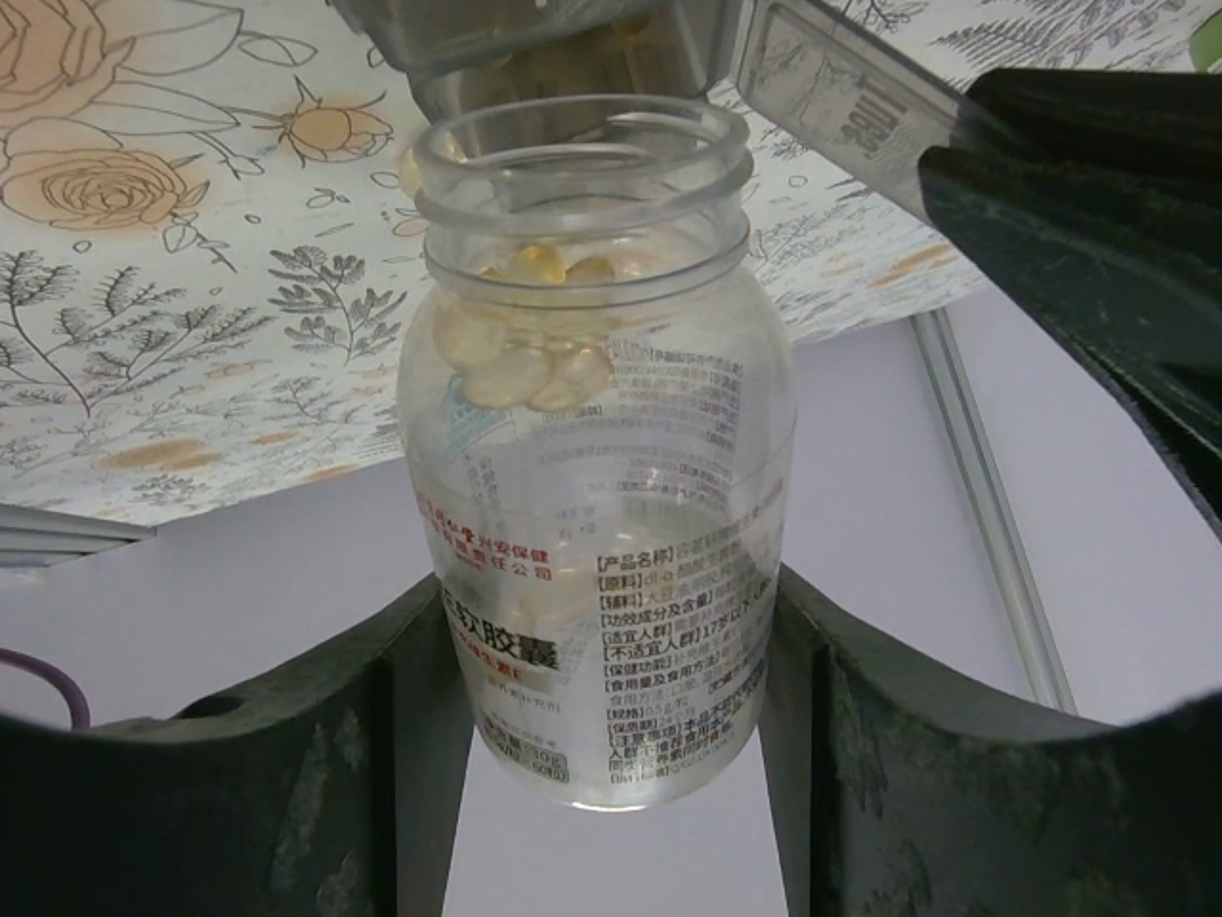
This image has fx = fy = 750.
The z-distance from the camera to the bottle seen at [596, 377] is 7.3 centimetres.
The bottle seen at [596, 377] measures 4.4 centimetres across.
